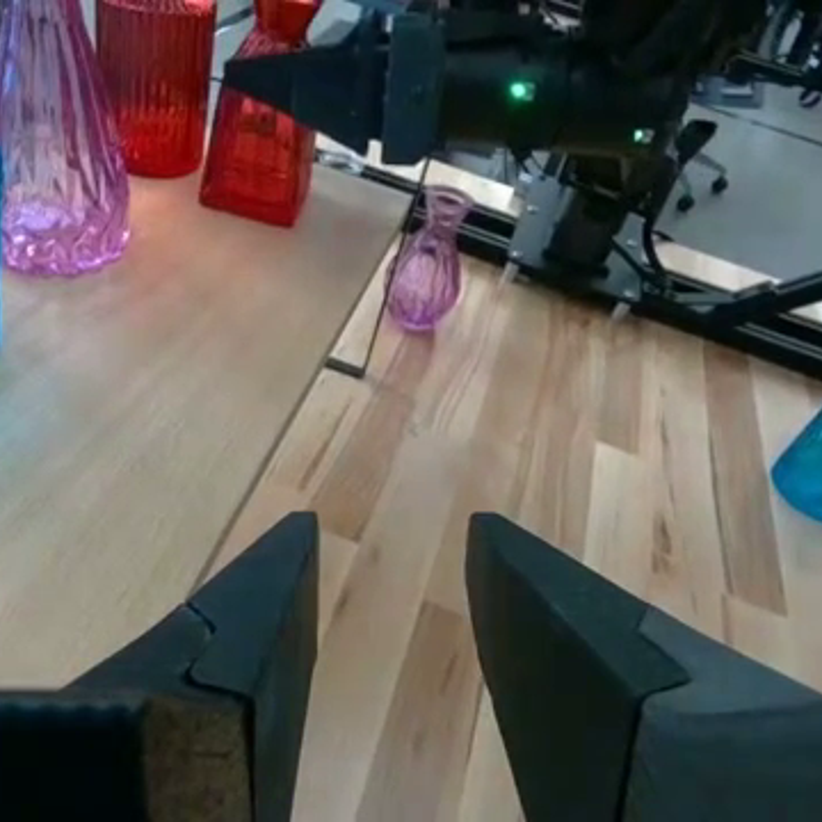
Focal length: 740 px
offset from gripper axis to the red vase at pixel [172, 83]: Left 94 mm; up 87 mm
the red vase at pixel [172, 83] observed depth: 374 mm
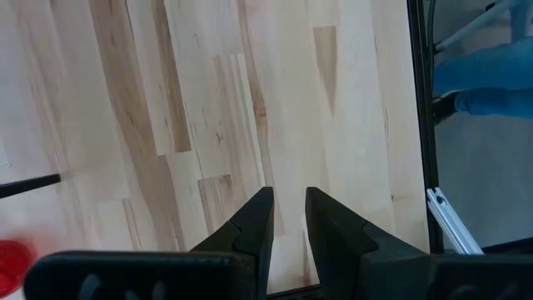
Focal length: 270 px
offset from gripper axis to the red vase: Left 322 mm; down 175 mm
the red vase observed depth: 330 mm
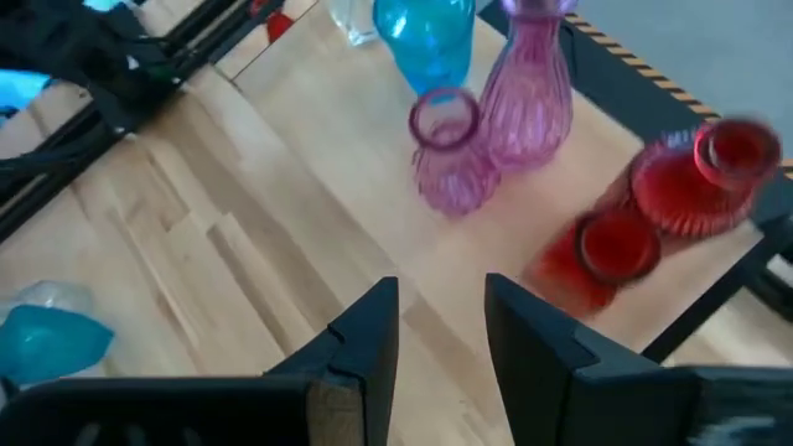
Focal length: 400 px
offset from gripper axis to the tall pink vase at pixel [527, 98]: Right 63 mm; up 41 mm
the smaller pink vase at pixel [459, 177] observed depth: 254 mm
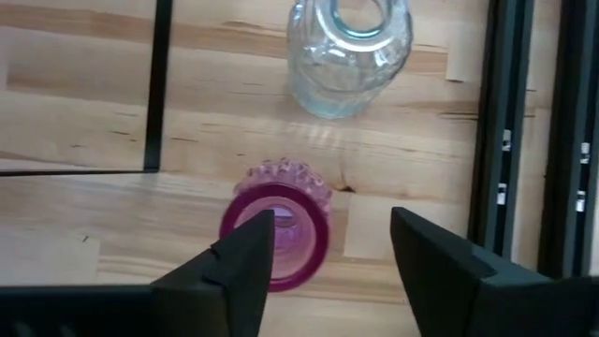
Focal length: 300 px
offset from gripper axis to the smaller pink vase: Left 18 mm; up 14 mm
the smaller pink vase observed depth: 103 mm
